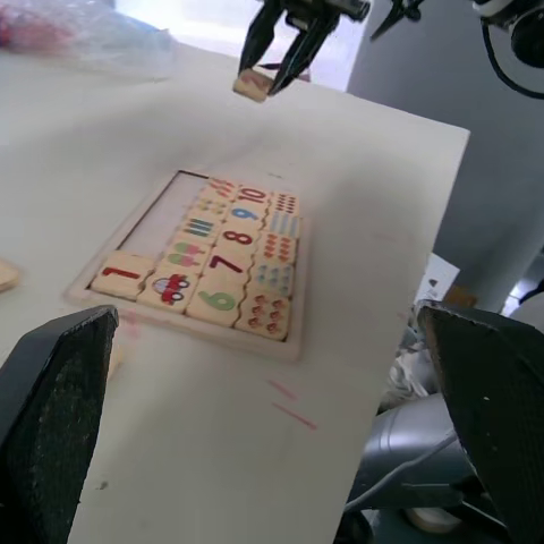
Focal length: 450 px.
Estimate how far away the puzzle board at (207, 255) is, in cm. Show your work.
Physical size ≈ 12.8 cm
Edges: (116, 233), (306, 280)
Apparent size = √((306 - 116)² + (280 - 233)²) = 196 px
Distance = focal length · physical size / apparent size = 450 · 12.8 / 196 = 29.4 cm
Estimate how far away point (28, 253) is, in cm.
26.1
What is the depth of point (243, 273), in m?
0.279
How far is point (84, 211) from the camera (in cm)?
31.0
